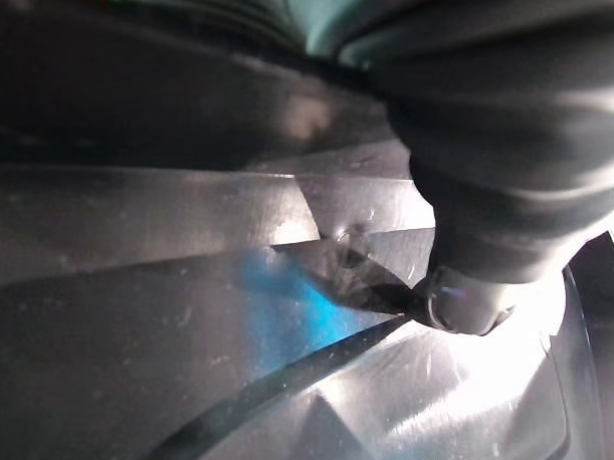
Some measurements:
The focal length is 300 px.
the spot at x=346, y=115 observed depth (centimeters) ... 9
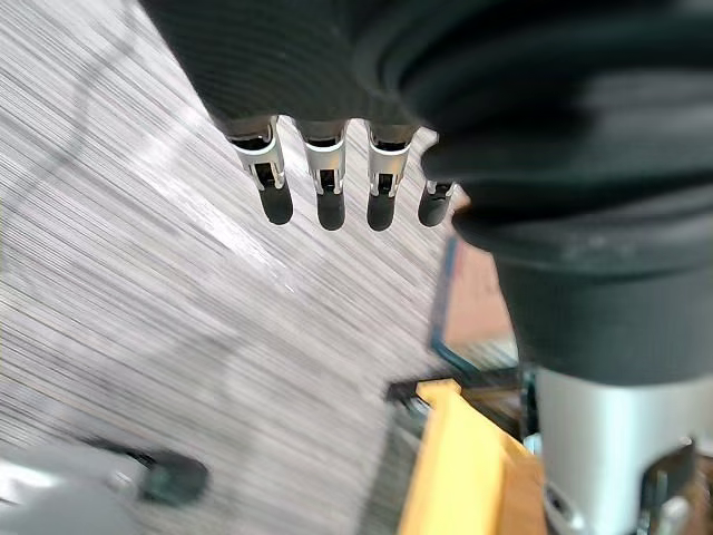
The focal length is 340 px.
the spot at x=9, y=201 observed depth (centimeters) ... 49
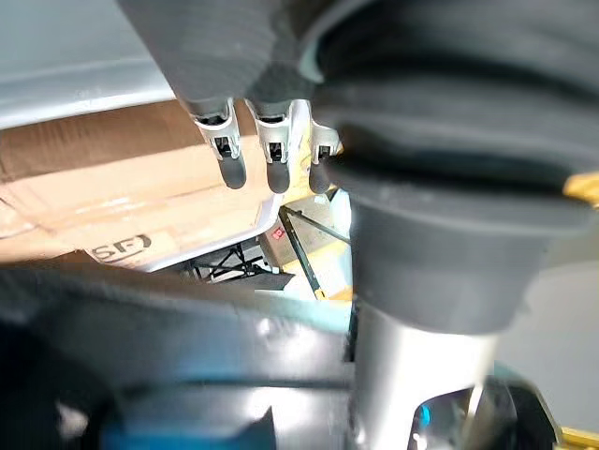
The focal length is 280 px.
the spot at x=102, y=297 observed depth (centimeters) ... 16
